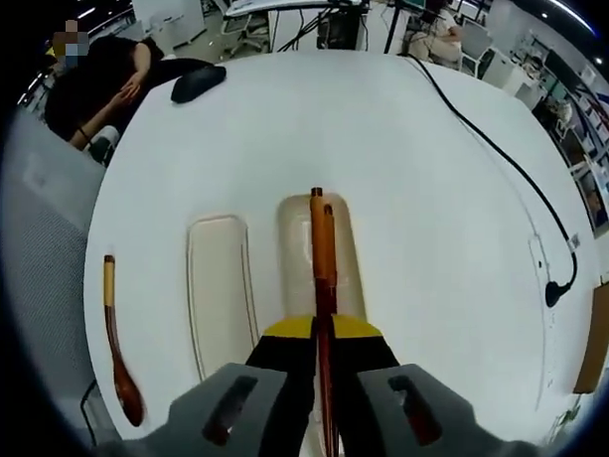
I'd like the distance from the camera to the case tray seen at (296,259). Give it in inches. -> Roughly 5.9 in.
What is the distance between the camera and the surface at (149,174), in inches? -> The surface at (149,174) sits about 7.6 in away.
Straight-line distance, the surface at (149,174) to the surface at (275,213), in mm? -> About 170 mm apart.
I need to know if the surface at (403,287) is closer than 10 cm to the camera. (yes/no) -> No
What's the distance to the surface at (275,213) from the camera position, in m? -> Roughly 0.170 m from the viewpoint.
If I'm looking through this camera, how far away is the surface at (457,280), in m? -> Looks like 0.144 m.
